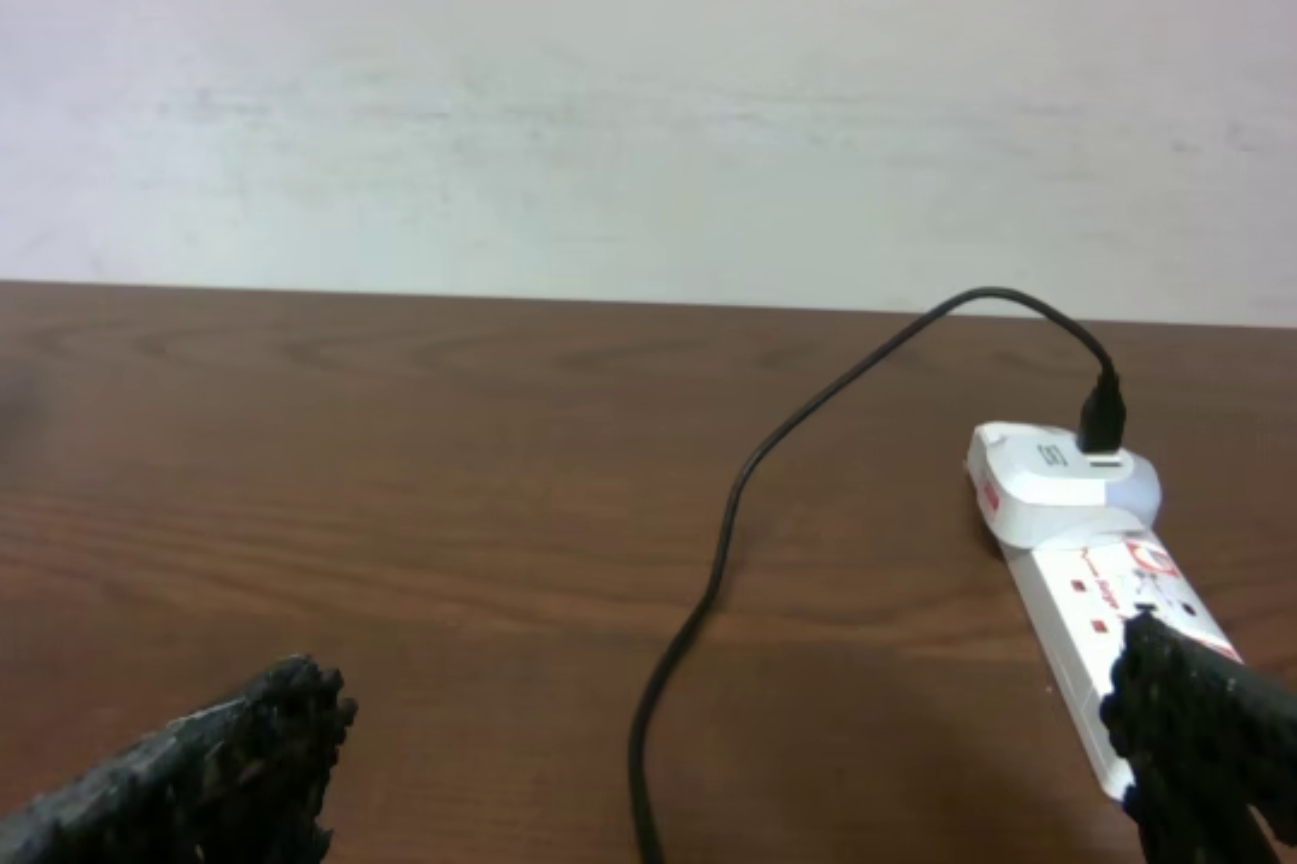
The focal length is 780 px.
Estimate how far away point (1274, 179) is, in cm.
54.8
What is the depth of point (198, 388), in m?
0.499
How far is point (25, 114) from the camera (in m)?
0.587
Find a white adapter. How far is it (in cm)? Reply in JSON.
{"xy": [1067, 501], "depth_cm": 32.2}
